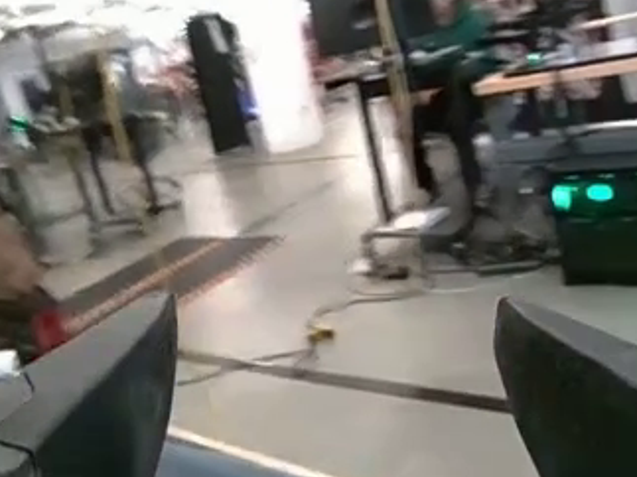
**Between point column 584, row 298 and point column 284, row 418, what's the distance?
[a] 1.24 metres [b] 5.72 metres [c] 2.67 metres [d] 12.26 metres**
a

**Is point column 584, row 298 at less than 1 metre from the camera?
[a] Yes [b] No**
b

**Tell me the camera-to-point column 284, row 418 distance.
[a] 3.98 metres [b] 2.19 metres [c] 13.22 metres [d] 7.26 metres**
b

